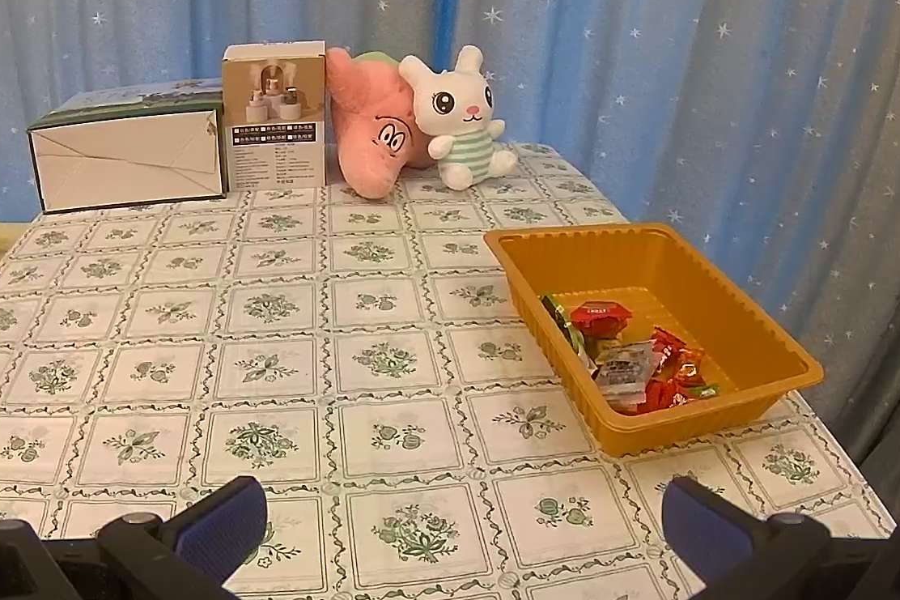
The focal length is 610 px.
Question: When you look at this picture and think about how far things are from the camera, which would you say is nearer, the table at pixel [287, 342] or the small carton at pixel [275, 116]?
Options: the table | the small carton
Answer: the table

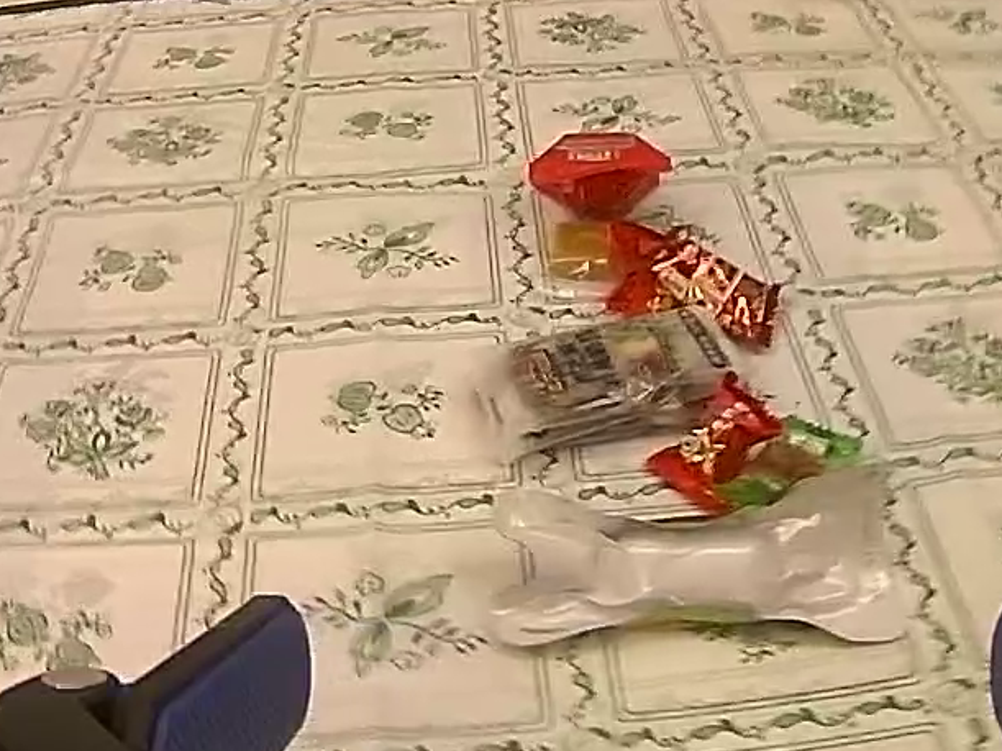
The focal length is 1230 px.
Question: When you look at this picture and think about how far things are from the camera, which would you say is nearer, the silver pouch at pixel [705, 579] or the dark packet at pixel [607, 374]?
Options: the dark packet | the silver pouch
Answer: the silver pouch

